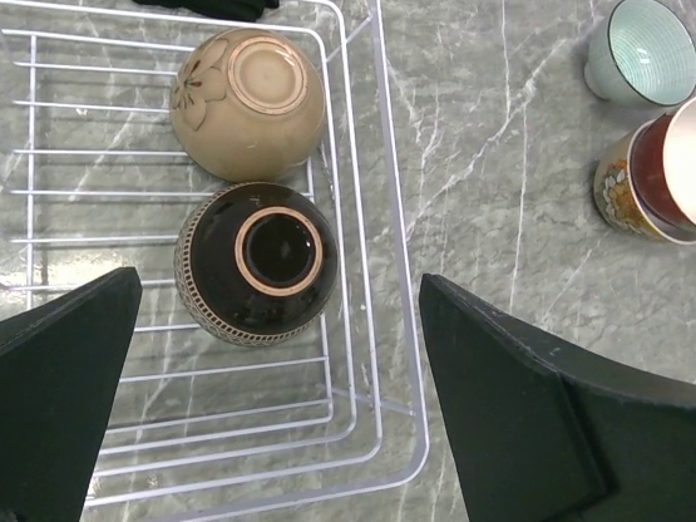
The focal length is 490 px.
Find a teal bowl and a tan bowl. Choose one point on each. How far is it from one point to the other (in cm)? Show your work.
Teal bowl: pixel (643, 57), depth ≈ 49.1 cm
Tan bowl: pixel (247, 94), depth ≈ 30.3 cm
Difference in the image plane ≈ 39.1 cm
Depth difference = 49.1 - 30.3 = 18.8 cm
Straight-line distance = √(difference in the image plane² + depth difference²) = √(39.1² + 18.8²) = 43.4 cm
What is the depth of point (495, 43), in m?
0.478
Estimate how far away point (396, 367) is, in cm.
38.8
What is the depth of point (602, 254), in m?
0.471
